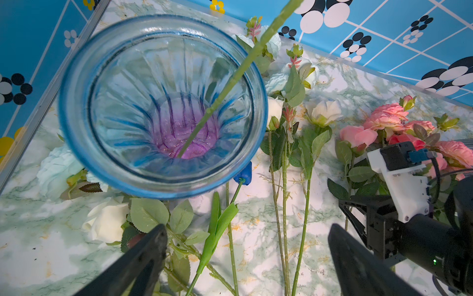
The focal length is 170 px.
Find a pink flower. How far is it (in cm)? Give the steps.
Location: (358, 136)
Opposite edges: (358, 126), (358, 145)
Size in the image = 145 - 126 = 19 px
Actual size ≈ 3.8 cm
Distance = focal length * actual size / size in the image = 170 * 3.8 / 19 = 34.0 cm
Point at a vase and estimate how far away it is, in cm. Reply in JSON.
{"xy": [145, 77], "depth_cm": 10.9}
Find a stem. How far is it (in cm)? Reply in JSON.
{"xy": [247, 61], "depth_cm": 10.0}
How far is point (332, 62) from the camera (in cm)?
46.3
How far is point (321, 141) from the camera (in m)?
0.324
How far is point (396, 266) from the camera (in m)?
0.338
